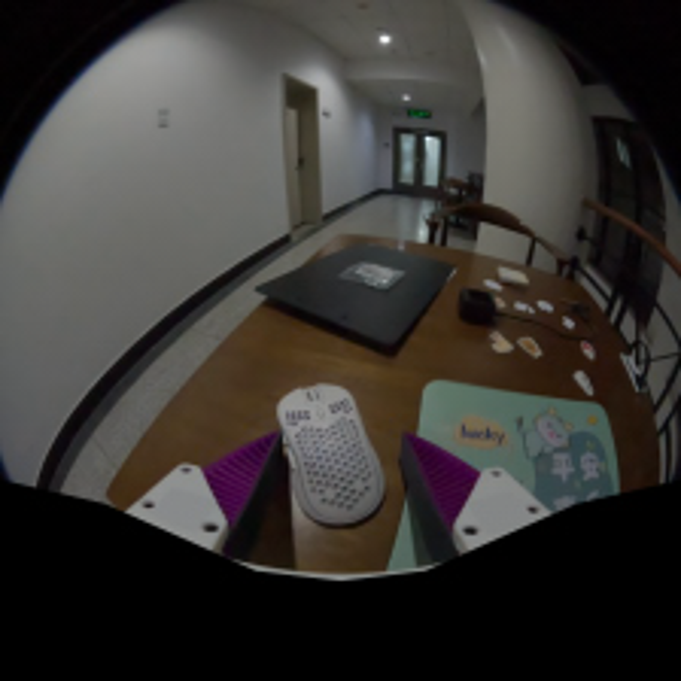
distance from camera to the point at (357,317) - 0.331 m
the point at (351,171) z distance from camera - 4.282 m
the point at (469,226)–the point at (490,299) distance - 4.363 m
viewer distance to the point at (469,226) - 3.791 m
the point at (293,120) distance to camera - 2.505 m
estimated depth of the point at (183,481) - 0.086 m
the point at (399,375) depth estimate - 0.272 m
camera depth of the point at (490,299) - 0.338 m
